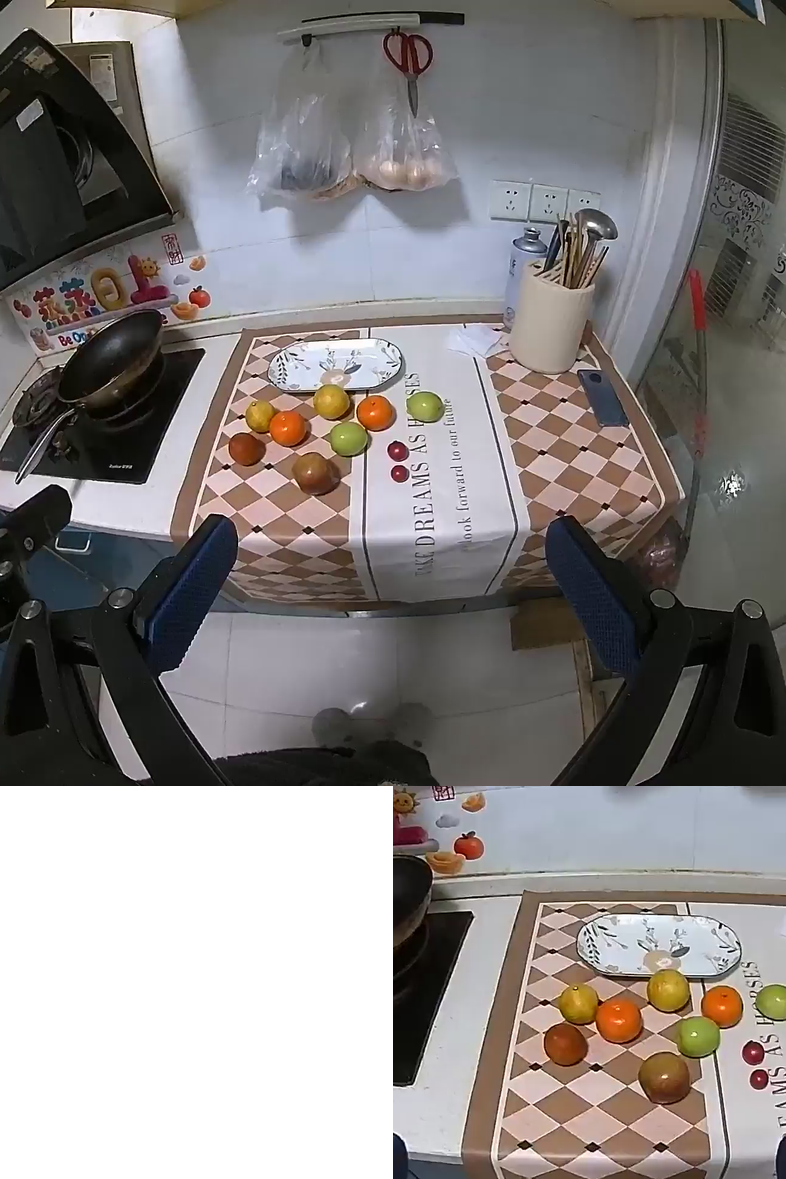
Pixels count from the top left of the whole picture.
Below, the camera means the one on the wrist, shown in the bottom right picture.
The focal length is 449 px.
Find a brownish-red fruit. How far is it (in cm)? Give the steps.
Pixel: (662, 1077)
Edge pixels: (658, 1052), (671, 1104)
Apparent size = sqrt((671 - 658)^2 + (1104 - 1052)^2) = 54 px
Physical size: about 6.7 cm
Distance from the camera = focal length * physical size / apparent size = 449 * 6.7 / 54 = 55.7 cm
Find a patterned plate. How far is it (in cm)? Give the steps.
Pixel: (705, 944)
Edge pixels: (576, 942), (742, 949)
Apparent size = sqrt((742 - 576)^2 + (949 - 942)^2) = 166 px
Physical size: about 28.3 cm
Distance from the camera = focal length * physical size / apparent size = 449 * 28.3 / 166 = 76.5 cm
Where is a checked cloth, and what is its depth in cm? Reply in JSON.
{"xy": [603, 1156], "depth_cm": 51.7}
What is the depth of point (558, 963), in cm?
75.2
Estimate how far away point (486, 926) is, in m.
0.836
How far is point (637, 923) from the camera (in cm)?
79.0
